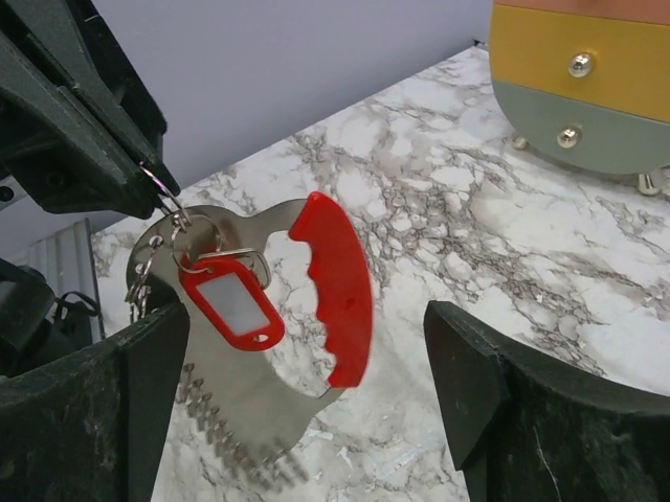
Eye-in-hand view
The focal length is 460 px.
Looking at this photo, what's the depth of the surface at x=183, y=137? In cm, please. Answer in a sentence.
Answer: The surface at x=183, y=137 is at a depth of 69.4cm.
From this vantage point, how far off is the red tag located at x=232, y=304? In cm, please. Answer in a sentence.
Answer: The distance between the lens and the red tag located at x=232, y=304 is 14.6cm.
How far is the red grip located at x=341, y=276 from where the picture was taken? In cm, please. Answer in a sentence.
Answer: Along the camera's viewing axis, the red grip located at x=341, y=276 is 17.6cm out.
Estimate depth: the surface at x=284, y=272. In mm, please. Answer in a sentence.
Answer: From where the picture was taken, the surface at x=284, y=272 is about 516mm away.
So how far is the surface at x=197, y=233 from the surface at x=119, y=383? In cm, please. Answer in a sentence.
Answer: The distance of the surface at x=197, y=233 from the surface at x=119, y=383 is about 5.0cm.
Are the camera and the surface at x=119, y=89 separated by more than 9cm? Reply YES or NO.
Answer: YES
